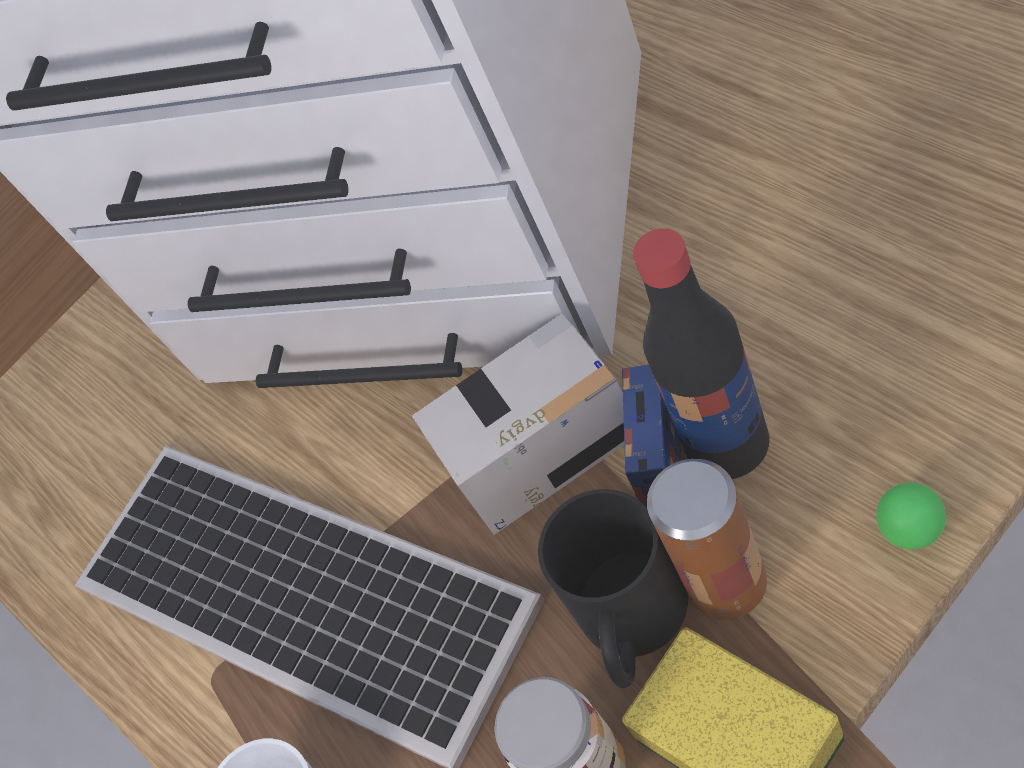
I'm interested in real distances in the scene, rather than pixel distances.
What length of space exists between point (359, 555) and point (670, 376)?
0.940 ft

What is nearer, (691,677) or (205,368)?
(691,677)

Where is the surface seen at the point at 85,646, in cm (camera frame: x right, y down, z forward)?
(-32.6, 20.1, 102.4)

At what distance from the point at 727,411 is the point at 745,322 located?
153mm

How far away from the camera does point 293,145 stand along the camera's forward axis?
827 millimetres

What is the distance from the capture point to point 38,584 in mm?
1069

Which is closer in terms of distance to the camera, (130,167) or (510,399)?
(130,167)

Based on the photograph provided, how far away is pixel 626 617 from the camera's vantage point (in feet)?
2.727

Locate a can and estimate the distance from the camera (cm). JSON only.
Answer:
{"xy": [708, 538], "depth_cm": 77.4}

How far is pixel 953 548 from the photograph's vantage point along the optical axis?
86.0 cm

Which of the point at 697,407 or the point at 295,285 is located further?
the point at 295,285

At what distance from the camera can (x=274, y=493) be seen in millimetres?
1026

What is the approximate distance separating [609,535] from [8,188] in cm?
136.7

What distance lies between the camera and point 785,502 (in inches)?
35.87

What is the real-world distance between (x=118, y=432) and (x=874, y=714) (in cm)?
100.1

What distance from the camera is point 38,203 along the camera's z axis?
913 millimetres

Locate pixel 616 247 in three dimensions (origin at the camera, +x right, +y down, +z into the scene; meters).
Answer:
(0.082, -0.107, 1.047)

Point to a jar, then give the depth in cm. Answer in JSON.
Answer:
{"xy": [554, 729], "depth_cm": 77.4}

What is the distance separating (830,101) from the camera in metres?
1.079
